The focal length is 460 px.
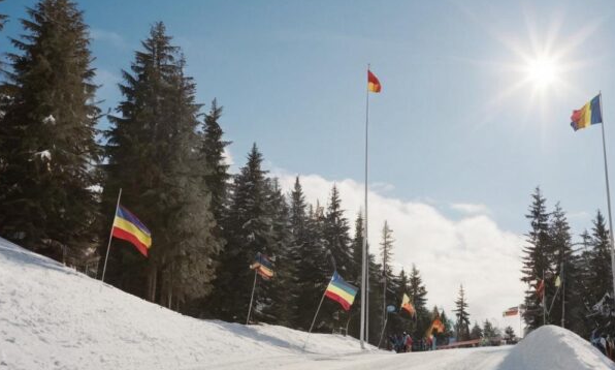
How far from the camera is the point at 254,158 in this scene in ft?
124

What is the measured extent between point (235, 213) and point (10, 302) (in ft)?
80.8

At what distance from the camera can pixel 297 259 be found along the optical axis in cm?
4574

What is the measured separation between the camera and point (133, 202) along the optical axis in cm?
2439

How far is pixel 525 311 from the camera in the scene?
46042 mm

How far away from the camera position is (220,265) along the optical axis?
32104 mm

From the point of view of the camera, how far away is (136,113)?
2610 cm

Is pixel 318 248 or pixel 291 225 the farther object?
pixel 291 225

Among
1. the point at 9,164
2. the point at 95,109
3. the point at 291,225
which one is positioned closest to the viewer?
the point at 9,164

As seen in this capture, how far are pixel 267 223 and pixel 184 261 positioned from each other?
40.5 feet

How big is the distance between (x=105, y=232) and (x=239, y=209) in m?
12.9

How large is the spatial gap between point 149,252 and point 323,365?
44.9 feet

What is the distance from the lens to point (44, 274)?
48.2 ft

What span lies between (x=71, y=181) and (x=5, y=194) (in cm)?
244

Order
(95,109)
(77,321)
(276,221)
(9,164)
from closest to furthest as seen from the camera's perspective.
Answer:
(77,321)
(9,164)
(95,109)
(276,221)

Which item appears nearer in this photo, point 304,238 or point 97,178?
point 97,178

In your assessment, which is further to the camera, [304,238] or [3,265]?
[304,238]

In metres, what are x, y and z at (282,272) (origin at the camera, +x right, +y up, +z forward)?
(-2.02, -7.14, 38.17)

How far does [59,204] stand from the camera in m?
20.4

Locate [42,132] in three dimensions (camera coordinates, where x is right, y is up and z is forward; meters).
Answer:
(-11.00, 2.18, 20.00)

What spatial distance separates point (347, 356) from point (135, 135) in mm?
15717

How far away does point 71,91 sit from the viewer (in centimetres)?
2154

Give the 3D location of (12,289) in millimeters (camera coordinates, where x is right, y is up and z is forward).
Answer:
(-7526, -2682, 12407)
